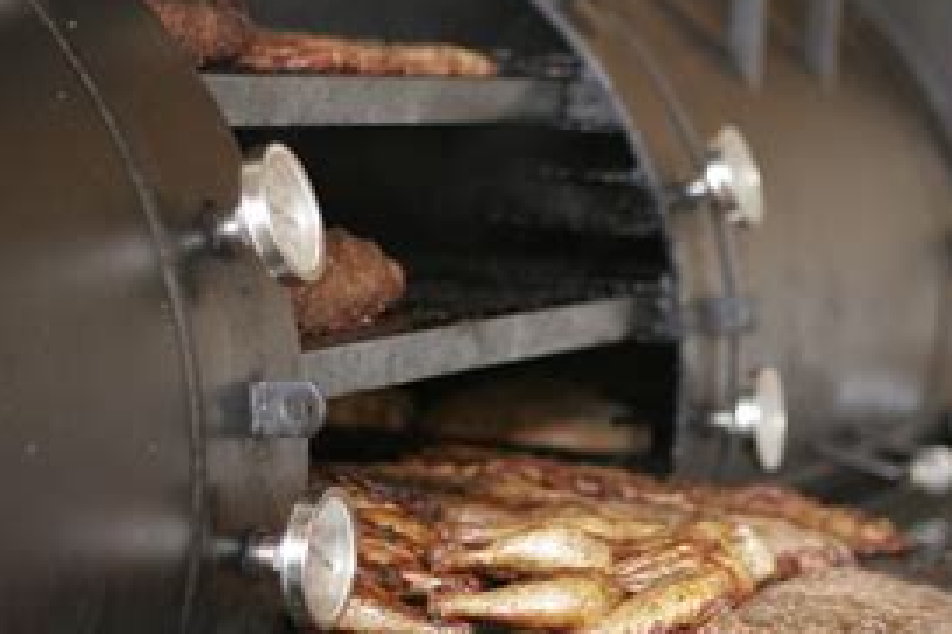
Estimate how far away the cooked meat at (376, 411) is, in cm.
338.1
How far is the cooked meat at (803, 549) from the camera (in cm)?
282.6
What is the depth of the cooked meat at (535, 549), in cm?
250.0
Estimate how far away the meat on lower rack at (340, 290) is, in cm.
268.4
